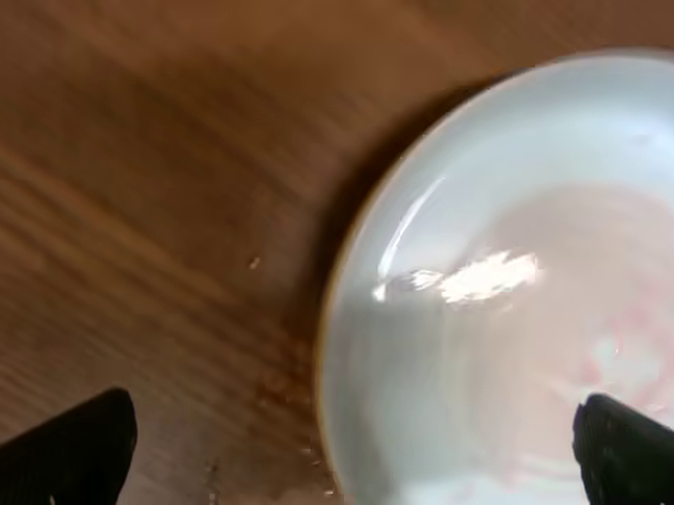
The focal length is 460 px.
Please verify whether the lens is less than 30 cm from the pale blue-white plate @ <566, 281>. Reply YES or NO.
YES

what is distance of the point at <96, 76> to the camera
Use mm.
Its depth is about 144 mm.

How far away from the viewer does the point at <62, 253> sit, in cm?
The camera is 14.5 cm from the point at <62, 253>.

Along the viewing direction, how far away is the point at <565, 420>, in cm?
About 16.5 cm.

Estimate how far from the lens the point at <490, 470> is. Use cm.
I'd say 16.4 cm.

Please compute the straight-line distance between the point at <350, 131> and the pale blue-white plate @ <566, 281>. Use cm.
It's about 9.5 cm.

